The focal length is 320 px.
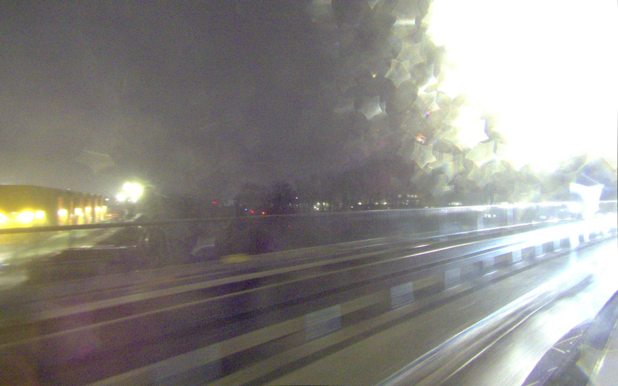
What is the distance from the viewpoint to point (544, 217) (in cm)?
1482

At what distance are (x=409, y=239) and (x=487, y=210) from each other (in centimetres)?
495

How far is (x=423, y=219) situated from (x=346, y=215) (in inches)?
126

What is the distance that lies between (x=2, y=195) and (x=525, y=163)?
9178 cm

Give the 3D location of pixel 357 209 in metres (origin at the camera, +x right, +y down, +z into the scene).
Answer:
(1.27, 0.48, 7.76)

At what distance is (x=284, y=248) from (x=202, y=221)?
205ft

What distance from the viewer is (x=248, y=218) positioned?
570 centimetres

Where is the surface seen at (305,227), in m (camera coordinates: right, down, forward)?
(0.01, 0.76, 6.64)

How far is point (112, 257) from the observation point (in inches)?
1717

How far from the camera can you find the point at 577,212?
1476cm

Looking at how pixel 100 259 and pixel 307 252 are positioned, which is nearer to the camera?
pixel 100 259

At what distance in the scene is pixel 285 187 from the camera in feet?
183

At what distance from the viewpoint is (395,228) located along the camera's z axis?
8.39 metres

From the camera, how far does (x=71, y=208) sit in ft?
102

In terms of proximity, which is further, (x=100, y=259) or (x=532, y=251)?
(x=100, y=259)

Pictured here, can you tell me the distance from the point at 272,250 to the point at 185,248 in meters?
16.5

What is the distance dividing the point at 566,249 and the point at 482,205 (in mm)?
3763

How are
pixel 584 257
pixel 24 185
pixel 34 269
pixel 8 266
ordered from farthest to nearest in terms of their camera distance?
pixel 24 185
pixel 8 266
pixel 34 269
pixel 584 257

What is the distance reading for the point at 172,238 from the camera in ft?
16.0

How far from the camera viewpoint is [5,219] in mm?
68275

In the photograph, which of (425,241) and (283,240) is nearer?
(425,241)

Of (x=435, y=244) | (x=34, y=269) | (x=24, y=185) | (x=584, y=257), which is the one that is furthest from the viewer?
(x=24, y=185)

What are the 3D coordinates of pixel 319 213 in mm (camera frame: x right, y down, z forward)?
(303, 502, 6801)
